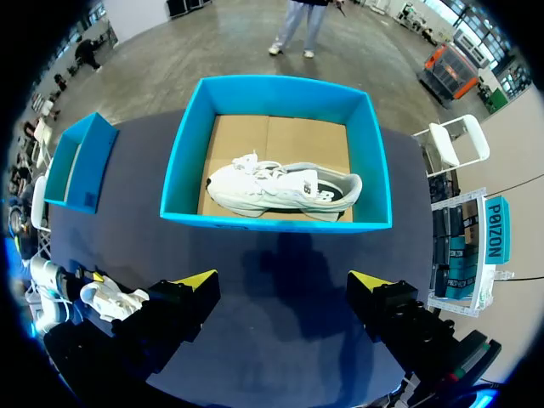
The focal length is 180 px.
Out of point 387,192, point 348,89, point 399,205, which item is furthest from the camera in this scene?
point 399,205

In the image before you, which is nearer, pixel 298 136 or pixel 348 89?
pixel 348 89

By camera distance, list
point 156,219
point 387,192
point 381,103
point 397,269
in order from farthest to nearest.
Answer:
point 381,103 > point 397,269 > point 156,219 > point 387,192

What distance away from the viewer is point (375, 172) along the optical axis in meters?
0.308

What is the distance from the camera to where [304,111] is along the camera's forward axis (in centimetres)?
40.0

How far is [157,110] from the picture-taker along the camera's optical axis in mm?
1222

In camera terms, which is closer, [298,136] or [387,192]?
[387,192]

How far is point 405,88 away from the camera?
1.662 meters

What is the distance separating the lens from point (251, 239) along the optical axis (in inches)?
14.59

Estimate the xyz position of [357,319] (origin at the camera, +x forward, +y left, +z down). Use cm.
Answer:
(35.7, -18.3, 27.4)

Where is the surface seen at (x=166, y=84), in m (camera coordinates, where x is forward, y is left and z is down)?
(1.291, 1.301, -1.375)

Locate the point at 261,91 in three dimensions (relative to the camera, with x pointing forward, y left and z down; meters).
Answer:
(0.333, 0.050, -0.260)

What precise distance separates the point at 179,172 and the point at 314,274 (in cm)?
33.8

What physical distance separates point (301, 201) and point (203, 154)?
25.7 centimetres

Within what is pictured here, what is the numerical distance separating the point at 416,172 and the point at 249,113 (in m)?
0.535

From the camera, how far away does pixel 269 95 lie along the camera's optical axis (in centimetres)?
34.8

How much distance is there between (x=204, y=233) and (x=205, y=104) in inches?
11.46

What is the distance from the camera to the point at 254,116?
41.7 cm

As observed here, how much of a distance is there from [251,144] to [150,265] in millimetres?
388

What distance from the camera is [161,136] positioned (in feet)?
1.292

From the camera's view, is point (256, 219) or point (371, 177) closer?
point (256, 219)

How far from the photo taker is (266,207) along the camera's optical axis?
1.056ft

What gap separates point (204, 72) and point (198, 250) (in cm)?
195.6
